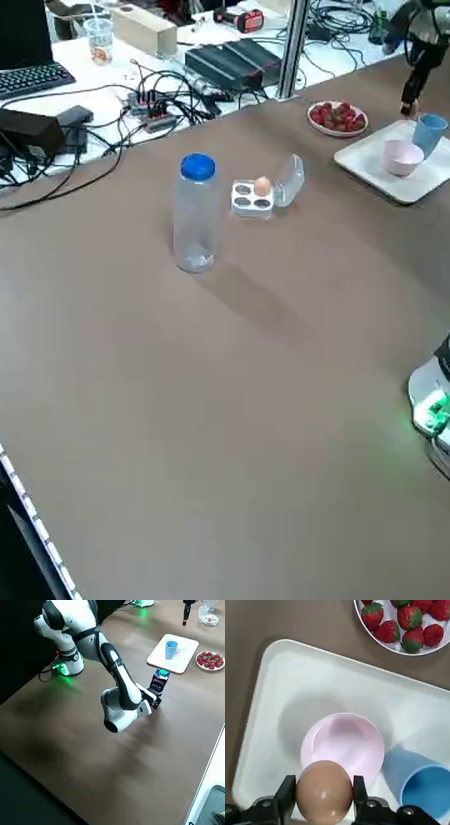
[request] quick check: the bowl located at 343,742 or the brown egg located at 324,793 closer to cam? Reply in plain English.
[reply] The brown egg, I think.
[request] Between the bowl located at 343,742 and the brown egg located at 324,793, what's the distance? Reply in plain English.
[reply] My estimate is 19.7 cm.
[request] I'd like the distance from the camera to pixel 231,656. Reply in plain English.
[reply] That's 30.0 cm.
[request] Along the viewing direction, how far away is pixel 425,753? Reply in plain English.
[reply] Looks like 35.5 cm.
